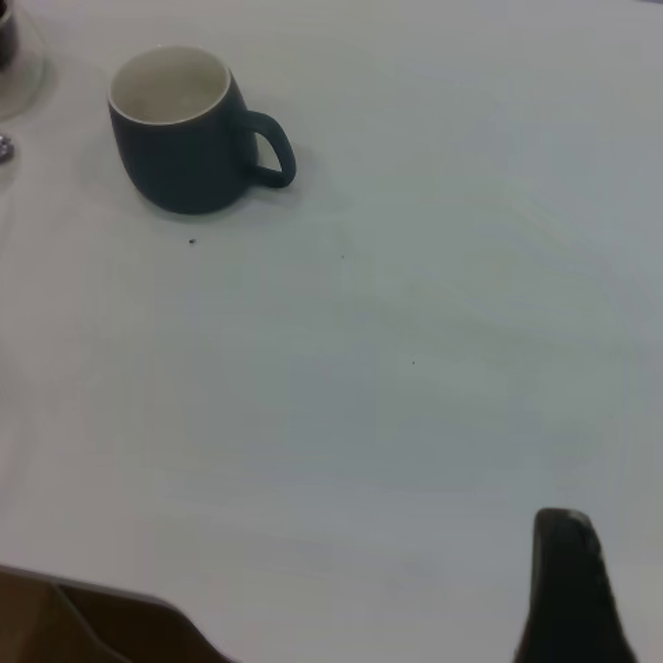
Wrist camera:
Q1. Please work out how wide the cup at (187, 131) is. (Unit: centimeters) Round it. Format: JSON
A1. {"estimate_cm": 9}

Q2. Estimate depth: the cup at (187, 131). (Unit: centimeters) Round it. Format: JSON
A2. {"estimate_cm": 54}

